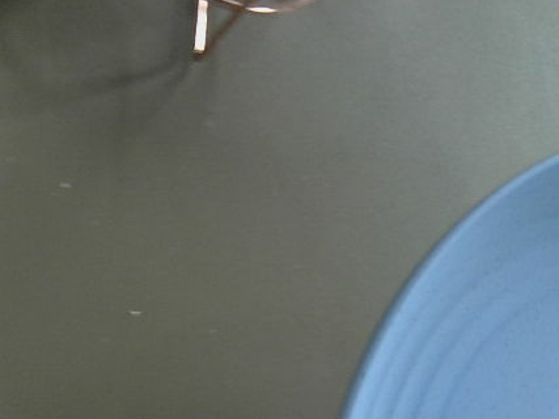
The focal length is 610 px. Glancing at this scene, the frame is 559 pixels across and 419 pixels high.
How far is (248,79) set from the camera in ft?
0.91

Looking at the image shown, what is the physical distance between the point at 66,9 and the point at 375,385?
19.1 cm

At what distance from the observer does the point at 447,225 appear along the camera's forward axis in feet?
1.02

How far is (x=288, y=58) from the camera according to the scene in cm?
28.5

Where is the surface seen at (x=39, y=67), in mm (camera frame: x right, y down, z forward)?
(-94, -56, 242)

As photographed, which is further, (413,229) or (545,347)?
(413,229)

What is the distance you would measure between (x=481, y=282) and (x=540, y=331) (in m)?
0.03

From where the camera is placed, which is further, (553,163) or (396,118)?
(396,118)

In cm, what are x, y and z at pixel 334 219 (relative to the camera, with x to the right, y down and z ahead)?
(2.6, 0.5, 28.7)

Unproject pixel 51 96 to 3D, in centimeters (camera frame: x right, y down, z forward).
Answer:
(-9.0, -4.5, 24.3)

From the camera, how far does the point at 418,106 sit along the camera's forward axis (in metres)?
0.31

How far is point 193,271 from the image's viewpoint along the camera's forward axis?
0.847ft

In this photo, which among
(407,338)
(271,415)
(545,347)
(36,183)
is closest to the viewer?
(407,338)

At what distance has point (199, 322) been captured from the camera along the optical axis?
25.7 centimetres

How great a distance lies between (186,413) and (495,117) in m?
0.22

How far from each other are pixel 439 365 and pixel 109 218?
0.14m

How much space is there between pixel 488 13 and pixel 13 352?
28.7 cm

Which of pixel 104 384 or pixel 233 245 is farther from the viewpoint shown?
pixel 233 245

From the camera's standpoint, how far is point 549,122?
0.34 metres

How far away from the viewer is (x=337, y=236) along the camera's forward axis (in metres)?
0.29

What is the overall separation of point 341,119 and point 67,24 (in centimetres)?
12.7

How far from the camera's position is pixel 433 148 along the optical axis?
0.31 m

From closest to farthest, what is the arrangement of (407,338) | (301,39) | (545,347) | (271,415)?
(407,338) < (545,347) < (271,415) < (301,39)
